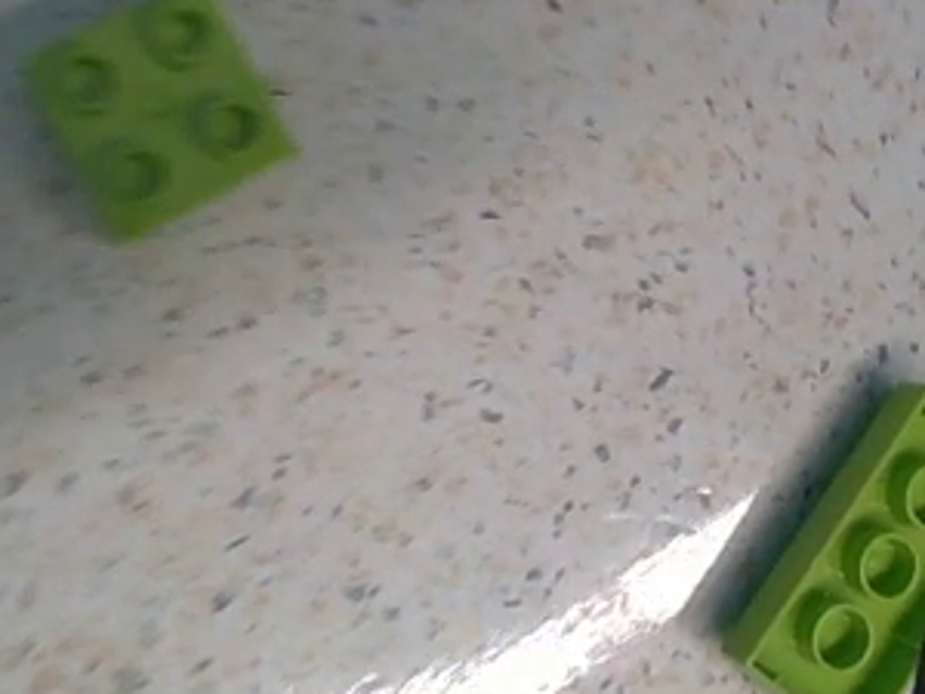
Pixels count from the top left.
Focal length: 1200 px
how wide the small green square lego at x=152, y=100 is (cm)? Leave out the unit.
3.1

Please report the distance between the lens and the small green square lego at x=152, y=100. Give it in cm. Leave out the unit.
18.1

